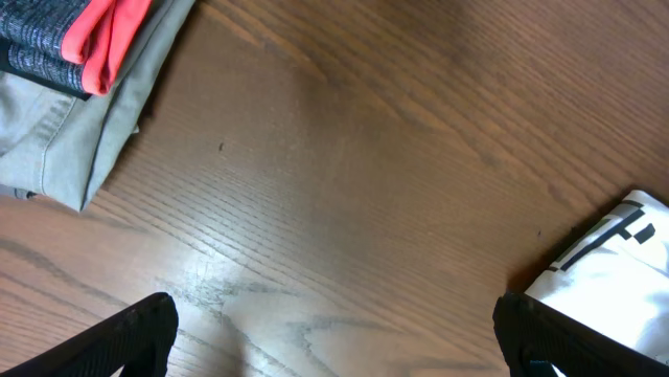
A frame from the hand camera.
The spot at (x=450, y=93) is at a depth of 0.310 metres.
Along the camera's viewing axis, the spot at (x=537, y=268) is 0.345 metres out.
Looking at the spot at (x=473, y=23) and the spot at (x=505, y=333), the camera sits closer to the spot at (x=505, y=333).
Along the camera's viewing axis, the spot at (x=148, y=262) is 0.293 metres out.
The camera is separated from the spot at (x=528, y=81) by 0.319 metres.
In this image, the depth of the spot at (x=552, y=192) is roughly 0.337 metres.
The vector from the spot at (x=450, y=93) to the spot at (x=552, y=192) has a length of 0.146 metres.
